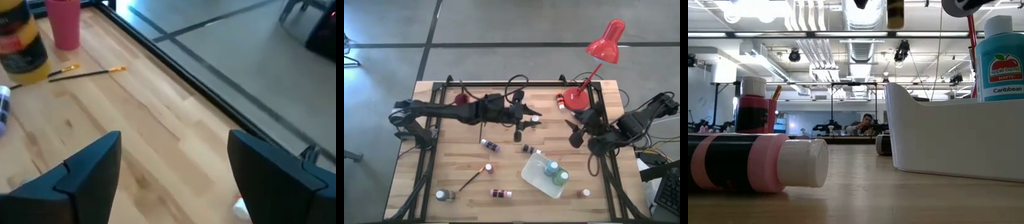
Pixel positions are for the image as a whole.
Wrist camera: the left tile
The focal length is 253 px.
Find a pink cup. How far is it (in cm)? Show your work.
Position in the image: (63, 15)
Edge pixels: (48, 17), (79, 17)
Apparent span = 79 - 48 = 31 px
Real span ≈ 6.6 cm
Distance from the camera = focal length · real span / apparent span = 253 · 6.6 / 31 = 53.9 cm
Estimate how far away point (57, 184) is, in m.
0.062
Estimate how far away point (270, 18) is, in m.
2.807
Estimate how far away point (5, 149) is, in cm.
41.4
